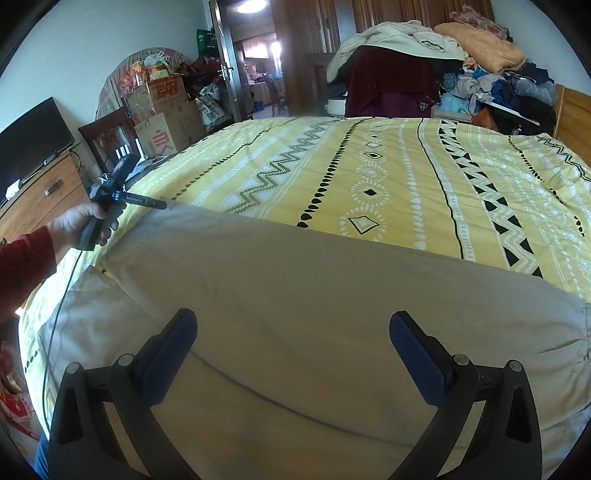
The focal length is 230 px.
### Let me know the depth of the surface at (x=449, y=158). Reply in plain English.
Roughly 19.2 in from the viewpoint.

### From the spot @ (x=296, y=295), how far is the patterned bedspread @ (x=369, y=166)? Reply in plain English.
Roughly 13.9 in.

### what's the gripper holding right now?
Nothing, its jaws are open and empty over the beige fabric.

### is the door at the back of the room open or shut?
Open

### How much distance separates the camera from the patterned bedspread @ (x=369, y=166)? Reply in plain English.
Looks like 17.5 in.

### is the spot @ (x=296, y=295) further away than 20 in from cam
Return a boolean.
False

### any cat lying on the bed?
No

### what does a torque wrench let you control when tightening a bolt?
The torque applied to it

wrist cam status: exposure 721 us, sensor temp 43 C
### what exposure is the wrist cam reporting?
721 us

